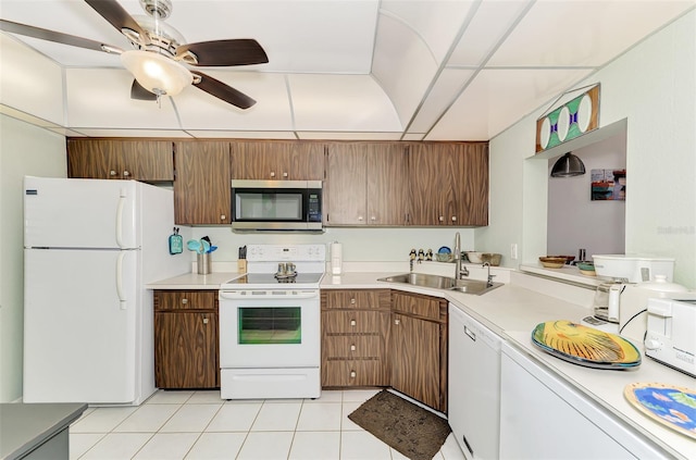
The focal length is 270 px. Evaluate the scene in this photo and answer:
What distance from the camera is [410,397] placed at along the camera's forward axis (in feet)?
7.16

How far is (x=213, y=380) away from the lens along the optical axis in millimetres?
2281

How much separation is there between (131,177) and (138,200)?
2.30 feet

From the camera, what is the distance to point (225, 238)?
9.71ft

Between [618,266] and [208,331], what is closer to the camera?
[618,266]

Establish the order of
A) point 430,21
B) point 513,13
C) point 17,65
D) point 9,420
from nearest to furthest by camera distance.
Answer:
point 9,420
point 513,13
point 430,21
point 17,65

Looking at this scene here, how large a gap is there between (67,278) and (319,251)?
6.44 ft

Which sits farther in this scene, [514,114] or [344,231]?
[344,231]

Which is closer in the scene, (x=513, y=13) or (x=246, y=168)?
(x=513, y=13)

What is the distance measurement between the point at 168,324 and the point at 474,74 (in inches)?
113

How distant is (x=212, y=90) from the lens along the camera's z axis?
1646 millimetres

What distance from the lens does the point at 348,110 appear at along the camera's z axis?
2.36 m

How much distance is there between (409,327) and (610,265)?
1.31 m

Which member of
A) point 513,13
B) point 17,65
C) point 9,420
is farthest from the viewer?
point 17,65

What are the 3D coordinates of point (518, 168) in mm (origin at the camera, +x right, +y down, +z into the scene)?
(1410, -514, 2271)

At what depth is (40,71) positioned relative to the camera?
2.03 meters

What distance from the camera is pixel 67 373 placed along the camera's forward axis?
2047 mm

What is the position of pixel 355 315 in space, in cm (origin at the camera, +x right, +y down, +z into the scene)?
(6, 72, 230)

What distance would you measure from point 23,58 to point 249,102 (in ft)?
5.58

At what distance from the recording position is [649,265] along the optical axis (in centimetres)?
120

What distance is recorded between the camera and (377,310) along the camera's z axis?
2.31 metres

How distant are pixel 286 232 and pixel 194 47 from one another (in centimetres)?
182

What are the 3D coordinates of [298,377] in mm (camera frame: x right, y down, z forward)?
(-396, 1184, 2195)
